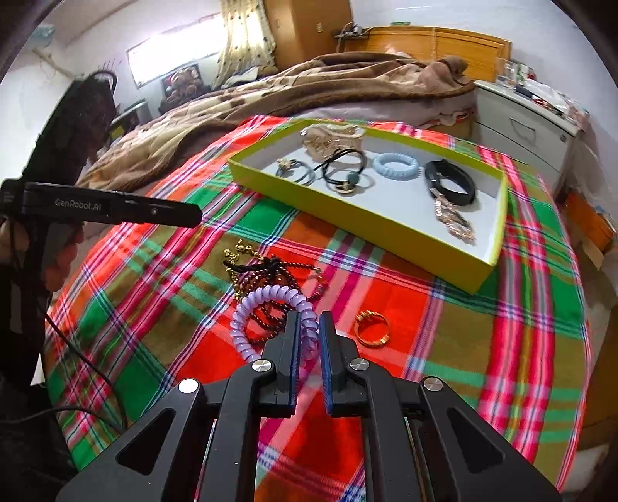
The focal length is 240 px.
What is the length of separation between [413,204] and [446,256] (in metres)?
0.085

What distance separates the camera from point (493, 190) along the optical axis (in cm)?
19.2

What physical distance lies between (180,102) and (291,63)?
1.070 meters

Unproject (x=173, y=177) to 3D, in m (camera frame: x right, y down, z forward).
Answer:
(-0.224, -0.138, 0.336)

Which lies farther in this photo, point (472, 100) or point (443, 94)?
point (472, 100)

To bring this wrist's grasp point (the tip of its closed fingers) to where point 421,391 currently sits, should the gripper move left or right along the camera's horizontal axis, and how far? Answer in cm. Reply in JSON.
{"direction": "right", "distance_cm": 3.5}

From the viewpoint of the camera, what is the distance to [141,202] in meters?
0.125

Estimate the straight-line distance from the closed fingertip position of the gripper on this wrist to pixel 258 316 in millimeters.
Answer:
42

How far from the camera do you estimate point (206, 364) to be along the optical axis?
5.34 inches

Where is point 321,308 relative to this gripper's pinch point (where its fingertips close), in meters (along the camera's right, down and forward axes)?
(0.008, -0.005, 0.024)

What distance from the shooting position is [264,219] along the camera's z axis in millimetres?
221

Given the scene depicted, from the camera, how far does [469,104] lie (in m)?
0.599

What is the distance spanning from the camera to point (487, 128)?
561mm

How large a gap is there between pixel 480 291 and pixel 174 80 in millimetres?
2675

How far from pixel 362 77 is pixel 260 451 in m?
1.226

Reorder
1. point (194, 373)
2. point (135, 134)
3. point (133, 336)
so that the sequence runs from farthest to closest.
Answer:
point (135, 134), point (133, 336), point (194, 373)

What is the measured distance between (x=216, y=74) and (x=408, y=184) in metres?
2.566

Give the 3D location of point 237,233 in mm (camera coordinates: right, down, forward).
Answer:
(-64, -24, 211)

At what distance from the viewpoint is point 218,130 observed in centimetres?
50.9

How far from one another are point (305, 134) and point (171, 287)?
0.236 metres

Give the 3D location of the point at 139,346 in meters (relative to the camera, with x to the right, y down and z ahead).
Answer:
(-0.136, 0.070, 0.148)

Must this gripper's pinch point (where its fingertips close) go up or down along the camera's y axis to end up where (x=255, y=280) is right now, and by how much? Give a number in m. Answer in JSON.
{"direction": "up", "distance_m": 0.021}

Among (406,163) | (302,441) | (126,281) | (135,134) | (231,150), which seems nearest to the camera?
(302,441)

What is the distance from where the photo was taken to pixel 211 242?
0.210m

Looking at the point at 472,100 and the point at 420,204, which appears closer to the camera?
the point at 420,204

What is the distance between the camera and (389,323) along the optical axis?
138mm

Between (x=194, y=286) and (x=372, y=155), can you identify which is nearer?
(x=194, y=286)
